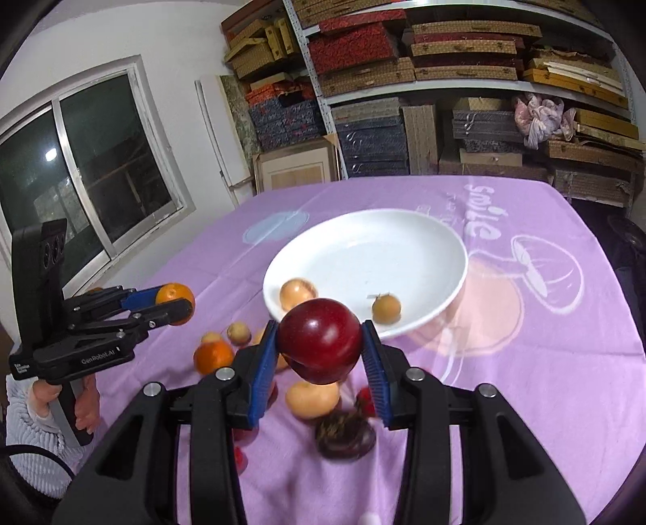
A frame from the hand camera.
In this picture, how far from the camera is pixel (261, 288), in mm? about 377 millimetres
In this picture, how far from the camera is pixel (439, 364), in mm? about 199 millimetres
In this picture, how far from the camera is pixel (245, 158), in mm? about 1636 millimetres
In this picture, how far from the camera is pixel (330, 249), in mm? about 395 millimetres
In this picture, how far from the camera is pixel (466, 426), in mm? about 60 millimetres
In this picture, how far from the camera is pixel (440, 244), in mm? about 309 millimetres
